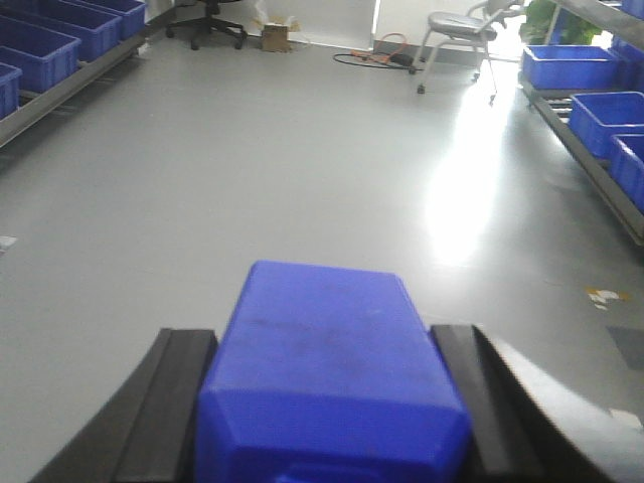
[request] Please report the distance between the lens and the spot at pixel (37, 238).
A: 355 centimetres
B: 166 centimetres
C: 757 centimetres
[reply] B: 166 centimetres
[request] Work out whether the spot at pixel (39, 213) or the spot at pixel (41, 138) is the more distant one.
A: the spot at pixel (41, 138)
B: the spot at pixel (39, 213)
[reply] A: the spot at pixel (41, 138)
[request] How far is the spot at pixel (544, 360) from me, looking through this camera?
A: 248 centimetres
B: 141 centimetres
[reply] B: 141 centimetres
